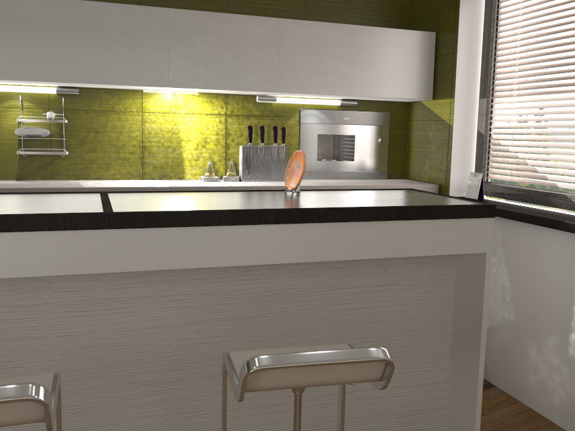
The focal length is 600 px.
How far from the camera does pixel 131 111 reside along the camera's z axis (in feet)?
11.9

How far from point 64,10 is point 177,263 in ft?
6.07

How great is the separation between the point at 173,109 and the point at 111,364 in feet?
6.33

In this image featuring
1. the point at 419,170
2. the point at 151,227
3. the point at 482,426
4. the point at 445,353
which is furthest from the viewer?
the point at 419,170

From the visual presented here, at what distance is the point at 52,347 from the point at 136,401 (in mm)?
366

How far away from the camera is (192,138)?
3.75 m

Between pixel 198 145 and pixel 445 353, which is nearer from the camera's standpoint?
pixel 445 353

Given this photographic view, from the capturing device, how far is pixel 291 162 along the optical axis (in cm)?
265

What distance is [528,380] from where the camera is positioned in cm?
311

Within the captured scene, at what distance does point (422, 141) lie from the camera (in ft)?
13.2

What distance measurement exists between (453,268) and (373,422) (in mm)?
749

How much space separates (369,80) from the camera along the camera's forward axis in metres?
3.71

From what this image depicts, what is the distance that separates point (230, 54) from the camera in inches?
135

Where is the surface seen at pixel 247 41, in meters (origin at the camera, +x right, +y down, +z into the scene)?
(-0.23, -1.01, 3.44)

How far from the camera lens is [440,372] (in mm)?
2638

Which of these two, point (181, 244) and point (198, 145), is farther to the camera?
point (198, 145)

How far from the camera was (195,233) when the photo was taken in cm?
200

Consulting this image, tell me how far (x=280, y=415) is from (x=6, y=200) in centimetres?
134

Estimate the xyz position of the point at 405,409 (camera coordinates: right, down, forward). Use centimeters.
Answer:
(52, 85, 261)

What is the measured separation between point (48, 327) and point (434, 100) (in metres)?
2.78

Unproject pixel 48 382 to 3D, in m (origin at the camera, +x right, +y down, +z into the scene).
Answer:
(-0.62, 0.43, 1.56)

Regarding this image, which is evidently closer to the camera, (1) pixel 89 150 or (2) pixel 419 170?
(1) pixel 89 150

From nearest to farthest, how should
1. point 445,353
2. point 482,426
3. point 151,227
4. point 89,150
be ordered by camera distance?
point 151,227 → point 445,353 → point 482,426 → point 89,150
